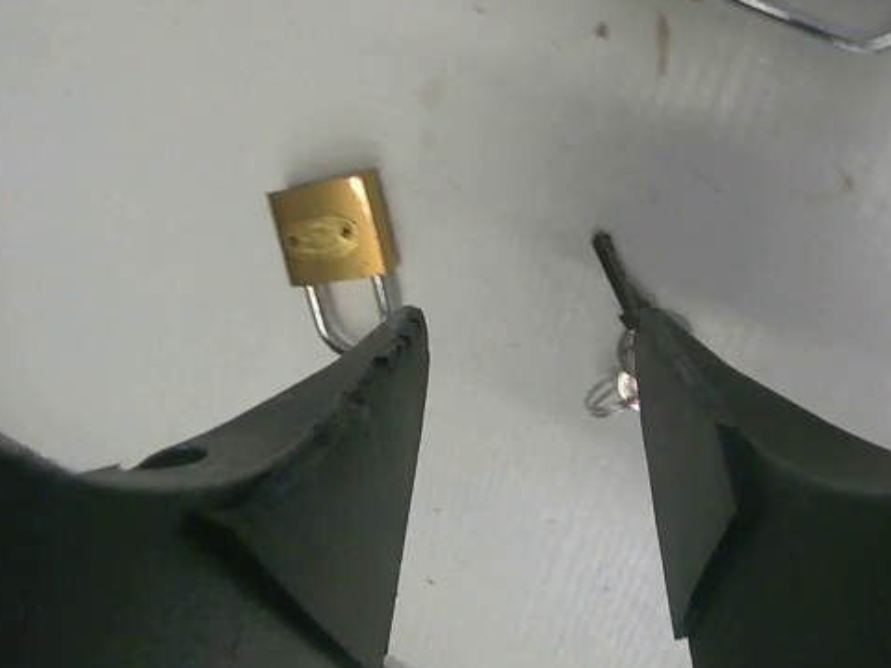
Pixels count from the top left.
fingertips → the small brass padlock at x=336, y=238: 92 millimetres
